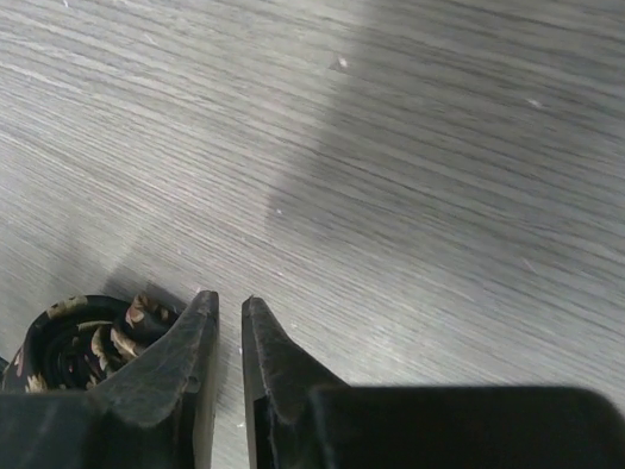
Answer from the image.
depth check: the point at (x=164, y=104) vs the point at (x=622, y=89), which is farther point at (x=164, y=104)
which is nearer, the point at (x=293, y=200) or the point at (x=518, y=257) point at (x=518, y=257)
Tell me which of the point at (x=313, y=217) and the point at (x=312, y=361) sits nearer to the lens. point at (x=312, y=361)
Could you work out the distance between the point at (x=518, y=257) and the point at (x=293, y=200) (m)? 0.064
